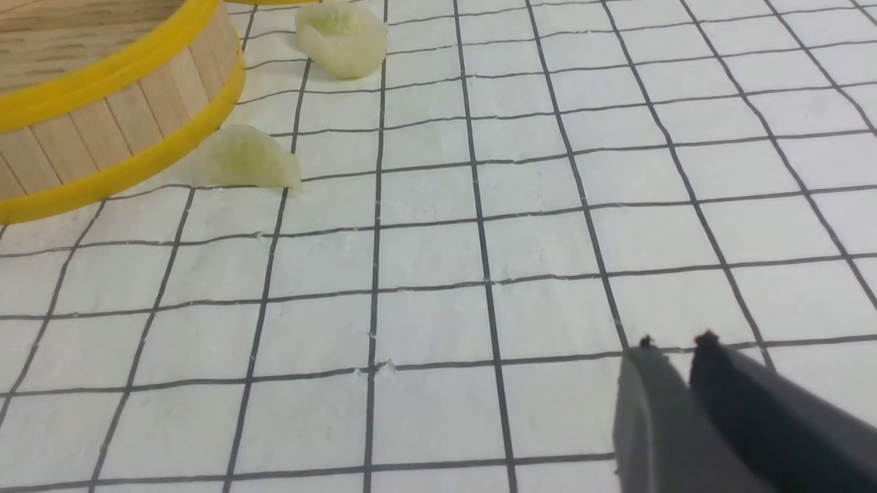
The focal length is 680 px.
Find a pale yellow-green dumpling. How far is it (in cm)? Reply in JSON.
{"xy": [341, 30], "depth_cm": 44.5}
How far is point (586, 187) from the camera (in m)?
0.336
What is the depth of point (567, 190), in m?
0.337
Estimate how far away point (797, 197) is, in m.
0.316
